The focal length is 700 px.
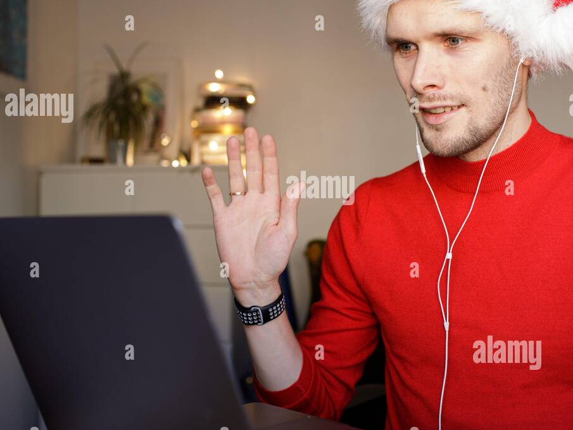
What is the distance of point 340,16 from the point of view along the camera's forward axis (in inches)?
142

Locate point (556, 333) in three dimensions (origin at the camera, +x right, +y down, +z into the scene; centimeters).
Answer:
(45, 20, 115)

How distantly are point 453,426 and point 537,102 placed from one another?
254 centimetres

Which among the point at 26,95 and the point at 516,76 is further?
the point at 26,95

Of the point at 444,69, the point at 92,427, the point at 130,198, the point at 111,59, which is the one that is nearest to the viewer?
the point at 92,427

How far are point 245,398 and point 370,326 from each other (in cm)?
162

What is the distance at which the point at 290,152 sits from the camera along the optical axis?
11.9 feet

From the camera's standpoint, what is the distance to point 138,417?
2.18ft

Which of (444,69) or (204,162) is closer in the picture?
(444,69)

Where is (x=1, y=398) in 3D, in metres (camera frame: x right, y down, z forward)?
(-1.21, 0.78, 3.04)

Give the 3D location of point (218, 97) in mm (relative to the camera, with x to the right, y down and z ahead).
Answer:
(-339, -584, 3519)

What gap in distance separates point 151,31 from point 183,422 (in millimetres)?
3379

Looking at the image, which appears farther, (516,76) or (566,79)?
(566,79)

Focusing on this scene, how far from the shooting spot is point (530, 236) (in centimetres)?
120

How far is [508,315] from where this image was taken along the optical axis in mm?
1177

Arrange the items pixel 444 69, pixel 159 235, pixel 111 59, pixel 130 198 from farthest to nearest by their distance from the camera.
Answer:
pixel 111 59
pixel 130 198
pixel 444 69
pixel 159 235

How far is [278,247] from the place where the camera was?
1.08m

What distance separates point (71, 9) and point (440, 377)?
3.19m

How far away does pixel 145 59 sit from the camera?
12.2ft

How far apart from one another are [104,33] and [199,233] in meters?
1.37

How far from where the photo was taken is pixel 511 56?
1252mm

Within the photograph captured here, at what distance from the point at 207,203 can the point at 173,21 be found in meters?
1.19

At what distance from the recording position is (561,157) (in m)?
1.26
